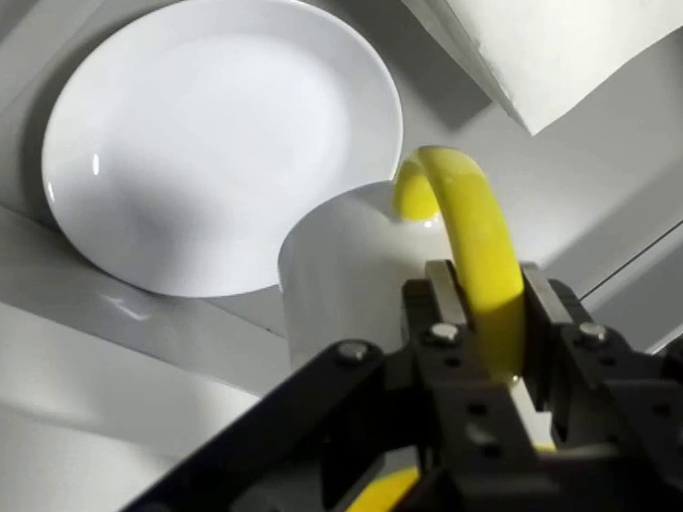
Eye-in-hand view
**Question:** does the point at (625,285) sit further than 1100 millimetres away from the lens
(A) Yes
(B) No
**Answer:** B

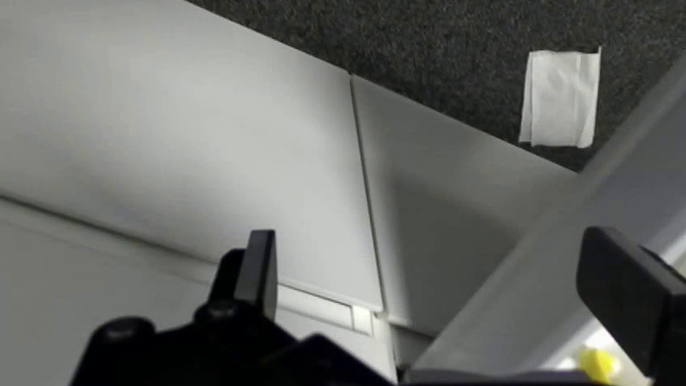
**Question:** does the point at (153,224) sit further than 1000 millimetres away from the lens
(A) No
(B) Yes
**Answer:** A

